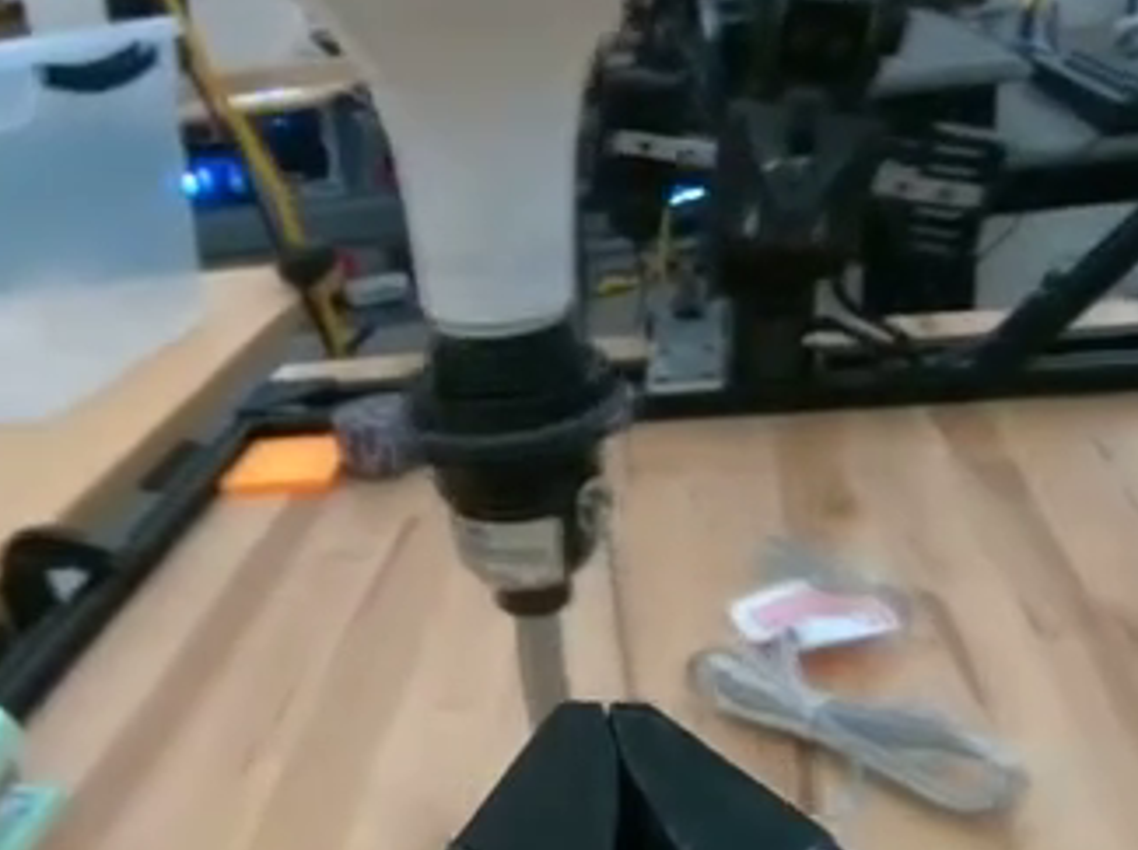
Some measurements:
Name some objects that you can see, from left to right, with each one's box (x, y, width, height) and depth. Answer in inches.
- orange sticky note pad: [221, 434, 122, 63]; 29.6 in
- gray cable bundle: [690, 539, 339, 276]; 16.9 in

